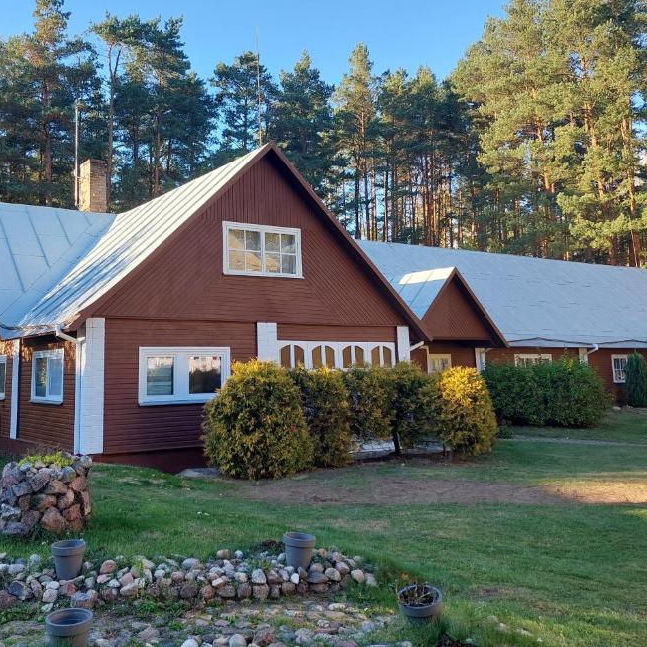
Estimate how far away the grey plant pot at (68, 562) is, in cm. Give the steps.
Edges: (68, 539), (68, 580)
Actual size ≈ 34.3 cm
Size in the image = 580 - 539 = 41 px
Focal length ≈ 700 px
Distance = focal length · actual size / size in the image = 700 · 34.3 / 41 = 585.6 cm
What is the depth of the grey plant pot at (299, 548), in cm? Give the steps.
Edges: (297, 532), (297, 569)
Actual size ≈ 31.5 cm
Size in the image = 569 - 532 = 37 px
Distance = focal length · actual size / size in the image = 700 · 31.5 / 37 = 595.9 cm
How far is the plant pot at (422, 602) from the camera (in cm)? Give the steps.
Edges: (397, 601), (442, 601)
Actual size ≈ 28.7 cm
Size in the image = 442 - 397 = 45 px
Distance = focal length · actual size / size in the image = 700 · 28.7 / 45 = 446.4 cm
